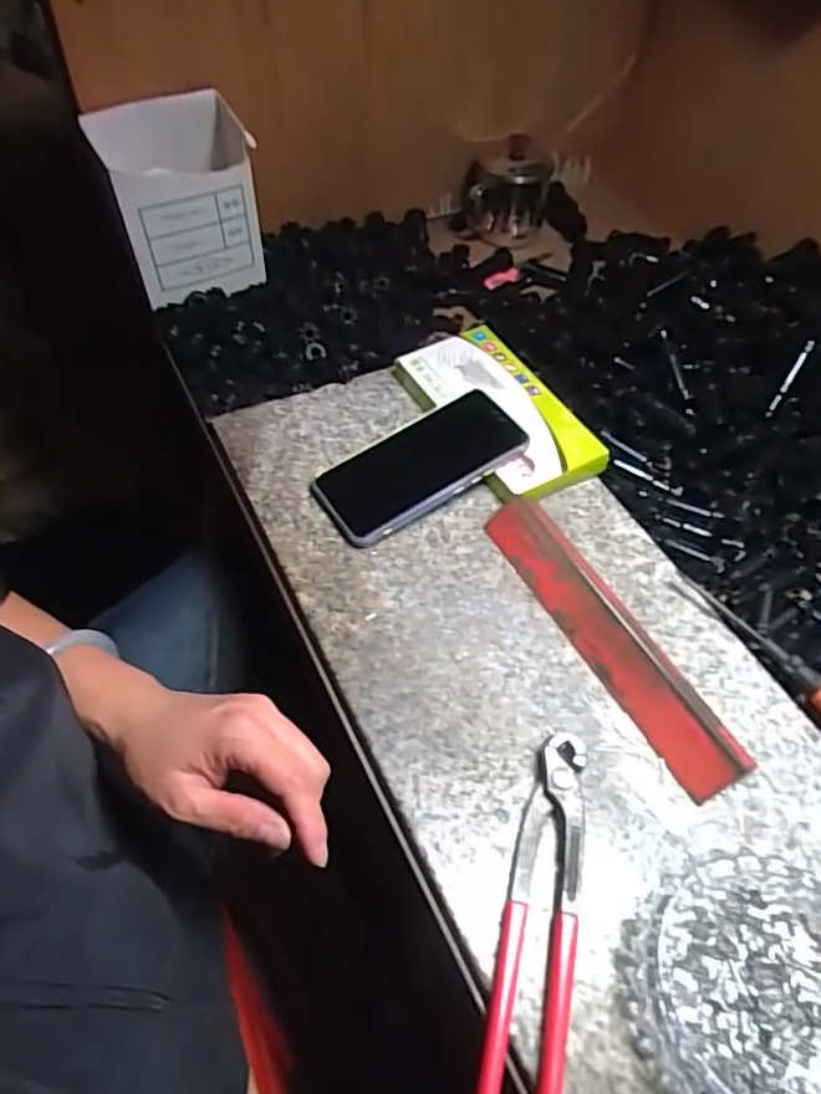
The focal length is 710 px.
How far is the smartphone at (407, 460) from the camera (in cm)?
54.2
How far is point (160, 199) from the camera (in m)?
0.581
